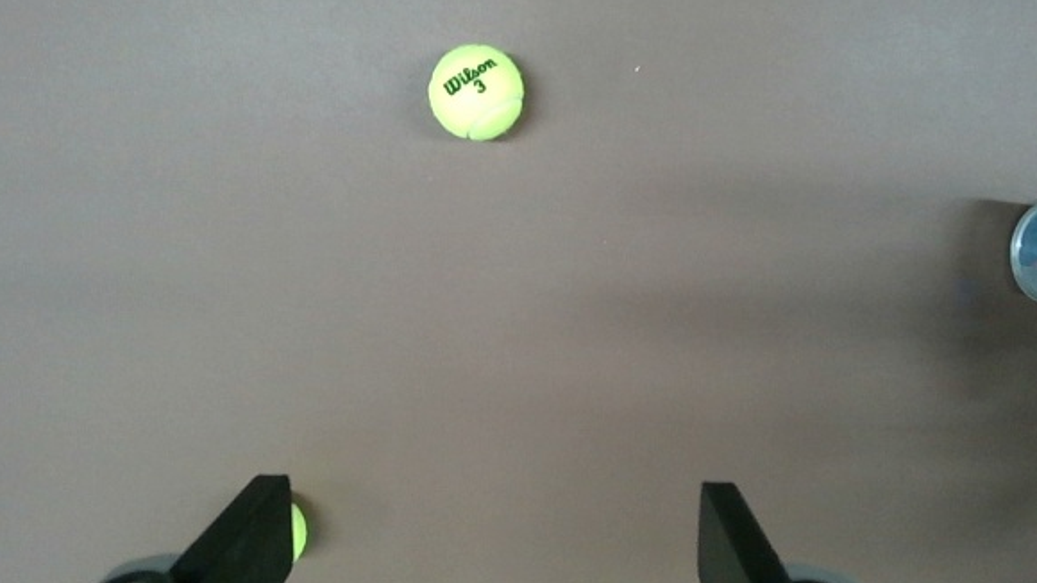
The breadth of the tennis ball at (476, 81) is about 6.7 centimeters.
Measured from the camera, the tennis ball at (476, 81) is 48.3 centimeters away.
